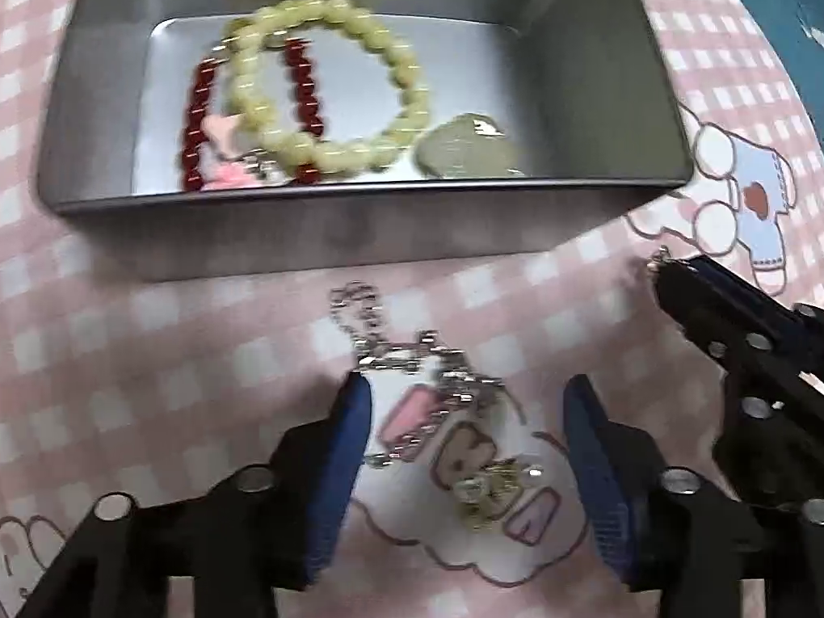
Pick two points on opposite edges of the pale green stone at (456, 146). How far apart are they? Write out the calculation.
Physical size ≈ 3.4 cm
Edges: (416, 146), (515, 146)
Size in the image = 515 - 416 = 99 px
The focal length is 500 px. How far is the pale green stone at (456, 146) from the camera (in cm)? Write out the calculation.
Distance = focal length · physical size / size in the image = 500 · 3.4 / 99 = 17.2 cm
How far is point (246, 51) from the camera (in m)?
0.133
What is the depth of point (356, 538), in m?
0.129
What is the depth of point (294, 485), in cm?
7.8
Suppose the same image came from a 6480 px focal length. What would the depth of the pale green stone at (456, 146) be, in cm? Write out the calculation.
Distance = focal length · physical size / size in the image = 6480 · 3.4 / 99 = 222.5 cm
